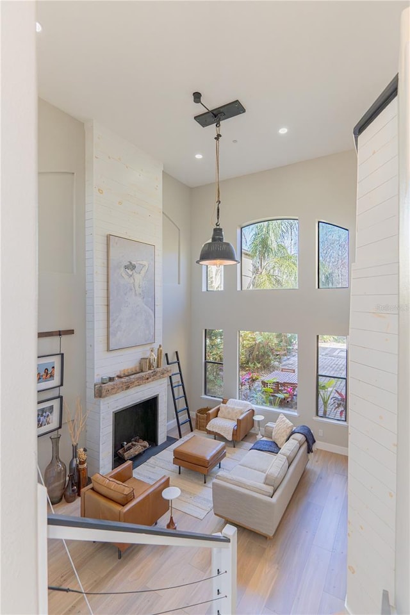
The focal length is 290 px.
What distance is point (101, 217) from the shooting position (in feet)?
14.8

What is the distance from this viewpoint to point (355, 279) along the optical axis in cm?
204

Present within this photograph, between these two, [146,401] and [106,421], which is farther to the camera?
[146,401]

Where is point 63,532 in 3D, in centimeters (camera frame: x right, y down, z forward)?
(-35, 56, 72)

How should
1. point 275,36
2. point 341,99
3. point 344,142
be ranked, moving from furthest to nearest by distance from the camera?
point 344,142 > point 341,99 > point 275,36

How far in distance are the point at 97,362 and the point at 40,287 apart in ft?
4.47

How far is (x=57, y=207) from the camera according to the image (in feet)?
13.5

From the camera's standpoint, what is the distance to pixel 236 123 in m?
4.37

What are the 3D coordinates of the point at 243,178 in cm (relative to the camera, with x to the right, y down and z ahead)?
(84, -283, 637)

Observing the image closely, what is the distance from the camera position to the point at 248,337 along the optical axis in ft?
21.2

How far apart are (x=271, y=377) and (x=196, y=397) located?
1.95 meters

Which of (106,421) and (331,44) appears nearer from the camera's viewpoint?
(331,44)

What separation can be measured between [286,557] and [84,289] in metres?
4.25

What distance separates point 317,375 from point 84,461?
14.0 ft

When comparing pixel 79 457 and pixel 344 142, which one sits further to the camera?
pixel 344 142

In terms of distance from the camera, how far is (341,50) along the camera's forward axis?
308 centimetres

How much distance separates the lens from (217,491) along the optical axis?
3.53 meters

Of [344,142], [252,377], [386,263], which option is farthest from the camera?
[252,377]

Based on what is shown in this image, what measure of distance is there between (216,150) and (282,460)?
5.03m

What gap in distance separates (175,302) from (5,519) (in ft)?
20.1

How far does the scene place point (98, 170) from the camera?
4449mm

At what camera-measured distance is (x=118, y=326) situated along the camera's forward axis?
4.79 metres

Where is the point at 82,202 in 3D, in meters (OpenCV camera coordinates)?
(-1.85, -1.59, 4.39)
